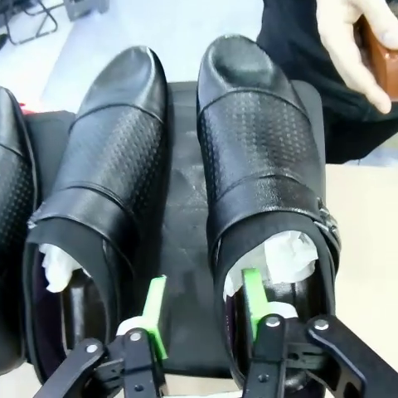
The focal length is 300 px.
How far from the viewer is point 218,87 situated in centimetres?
20.2

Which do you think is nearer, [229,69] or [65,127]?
[229,69]

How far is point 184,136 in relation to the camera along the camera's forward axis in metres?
0.244

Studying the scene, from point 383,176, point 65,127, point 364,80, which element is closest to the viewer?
point 364,80

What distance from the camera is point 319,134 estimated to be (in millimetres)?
231

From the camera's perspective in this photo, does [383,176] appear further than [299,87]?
Yes

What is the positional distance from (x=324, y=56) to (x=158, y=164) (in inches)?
11.67

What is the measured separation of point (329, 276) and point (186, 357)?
152mm

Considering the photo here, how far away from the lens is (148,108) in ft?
0.712

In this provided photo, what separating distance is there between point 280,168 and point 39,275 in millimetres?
168

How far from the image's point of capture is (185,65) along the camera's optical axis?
5.271 feet

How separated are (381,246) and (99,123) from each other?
314mm

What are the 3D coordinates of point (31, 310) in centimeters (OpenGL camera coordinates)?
(-11.2, -7.4, -17.0)

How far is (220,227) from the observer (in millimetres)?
153

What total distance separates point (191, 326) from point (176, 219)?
9.1cm

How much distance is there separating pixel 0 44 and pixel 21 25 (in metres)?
0.258

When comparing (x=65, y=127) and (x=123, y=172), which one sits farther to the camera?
(x=65, y=127)

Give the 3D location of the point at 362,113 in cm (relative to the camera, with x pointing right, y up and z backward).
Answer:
(26.8, 14.2, -43.2)

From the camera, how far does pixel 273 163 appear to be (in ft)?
0.532

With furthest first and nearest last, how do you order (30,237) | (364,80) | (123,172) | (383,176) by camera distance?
(383,176) > (364,80) > (123,172) > (30,237)

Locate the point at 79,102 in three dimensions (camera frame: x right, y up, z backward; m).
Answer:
(-0.703, 0.569, -1.613)

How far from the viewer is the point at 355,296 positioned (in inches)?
11.18

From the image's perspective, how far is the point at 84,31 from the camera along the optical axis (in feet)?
6.149
